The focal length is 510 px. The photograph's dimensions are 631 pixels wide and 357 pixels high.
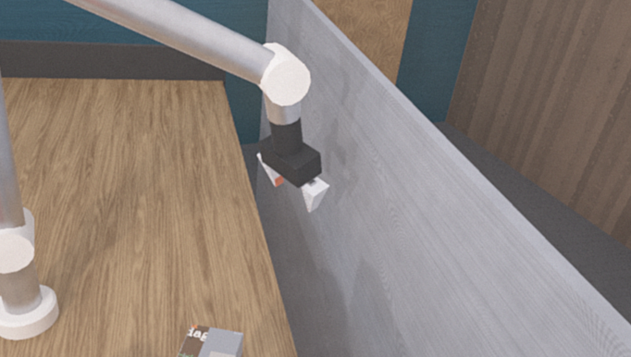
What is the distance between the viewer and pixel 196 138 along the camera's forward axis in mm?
1325

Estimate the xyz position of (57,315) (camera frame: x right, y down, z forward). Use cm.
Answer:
(-39.7, 21.1, 78.2)

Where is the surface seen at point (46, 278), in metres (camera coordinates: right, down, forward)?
(-0.450, 0.168, 0.850)

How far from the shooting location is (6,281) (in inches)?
27.66

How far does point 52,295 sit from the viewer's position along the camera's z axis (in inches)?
30.54

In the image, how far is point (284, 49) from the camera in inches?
27.88

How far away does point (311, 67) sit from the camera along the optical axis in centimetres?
115.4

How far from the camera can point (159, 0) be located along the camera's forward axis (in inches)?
23.35

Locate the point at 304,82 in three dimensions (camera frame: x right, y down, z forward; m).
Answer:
(-0.015, -0.132, 0.693)

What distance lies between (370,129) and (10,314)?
60.7cm

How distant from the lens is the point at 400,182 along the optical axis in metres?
0.728

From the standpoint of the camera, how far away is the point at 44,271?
2.833ft

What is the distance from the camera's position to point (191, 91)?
1580mm

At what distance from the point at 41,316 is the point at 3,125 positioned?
11.88 inches

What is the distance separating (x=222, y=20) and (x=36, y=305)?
6.994ft
